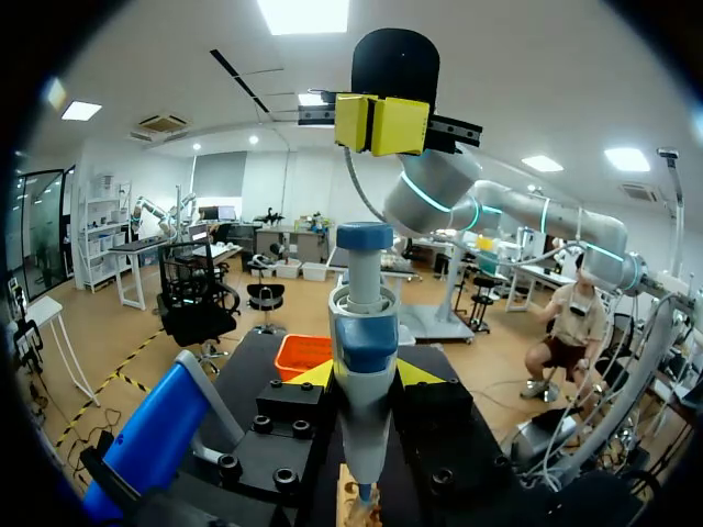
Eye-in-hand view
Prompt: Depth to the spot at pixel (423, 309), please. Round it.
Response: 285 centimeters

Prompt: Depth to the spot at pixel (322, 204), please. Round it.
Response: 500 centimeters

Prompt: Depth to the spot at pixel (297, 94), please. Round it.
Response: 217 centimeters

Prompt: Depth to the spot at pixel (540, 304), please. Round it.
Response: 355 centimeters

Prompt: Depth to the spot at pixel (410, 315), please. Round it.
Response: 265 centimeters

Prompt: Depth to the spot at pixel (472, 135), please. Round it.
Response: 13 centimeters

Prompt: Looking at this photo, what's the depth of the spot at pixel (314, 135)? Round it.
Response: 365 centimeters

